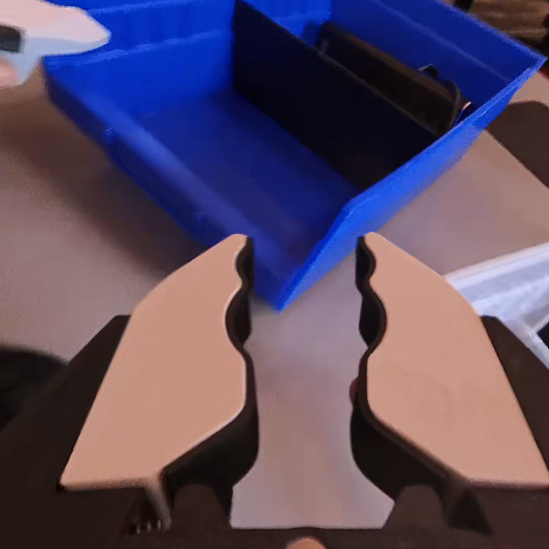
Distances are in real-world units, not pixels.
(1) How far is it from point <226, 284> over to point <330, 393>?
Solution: 153 mm.
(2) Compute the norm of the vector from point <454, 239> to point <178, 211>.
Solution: 216 mm.
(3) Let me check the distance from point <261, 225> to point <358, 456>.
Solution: 226 mm.
